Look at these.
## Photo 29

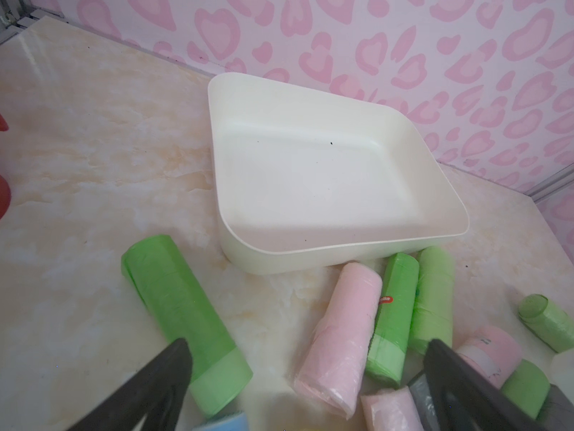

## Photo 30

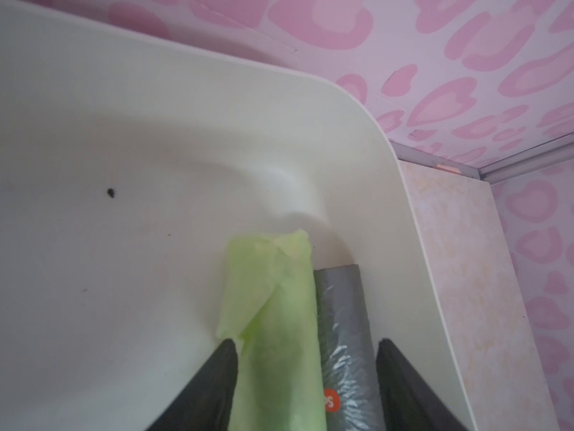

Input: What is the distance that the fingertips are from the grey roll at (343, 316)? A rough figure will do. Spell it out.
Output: five centimetres
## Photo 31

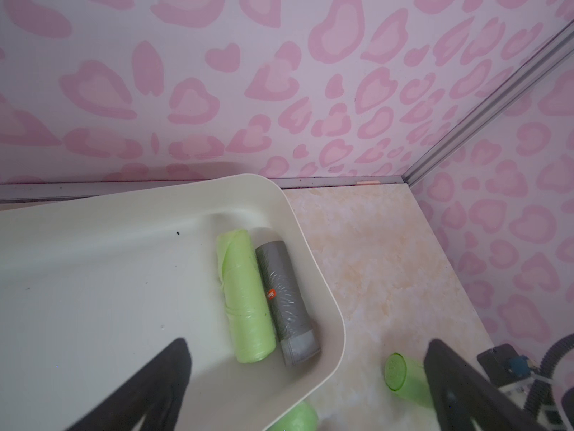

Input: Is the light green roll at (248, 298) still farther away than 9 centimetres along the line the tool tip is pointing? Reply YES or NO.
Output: YES
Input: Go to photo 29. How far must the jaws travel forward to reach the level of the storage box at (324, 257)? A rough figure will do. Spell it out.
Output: fifteen centimetres
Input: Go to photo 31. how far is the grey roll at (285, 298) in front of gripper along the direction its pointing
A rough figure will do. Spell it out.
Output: seventeen centimetres
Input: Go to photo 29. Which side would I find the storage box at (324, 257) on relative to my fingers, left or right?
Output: right
